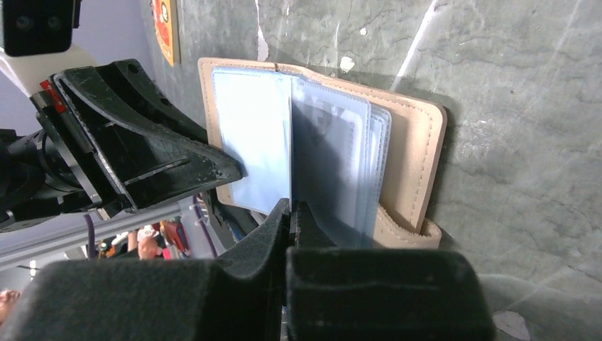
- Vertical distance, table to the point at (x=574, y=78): 0.0in
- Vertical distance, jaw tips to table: 0.9in
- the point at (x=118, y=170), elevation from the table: 3.6in
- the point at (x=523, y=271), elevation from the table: 0.0in
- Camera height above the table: 3.4in
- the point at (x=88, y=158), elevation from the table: 4.2in
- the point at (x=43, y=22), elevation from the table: 4.3in
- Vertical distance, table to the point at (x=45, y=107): 4.7in
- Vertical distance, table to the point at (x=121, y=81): 3.0in
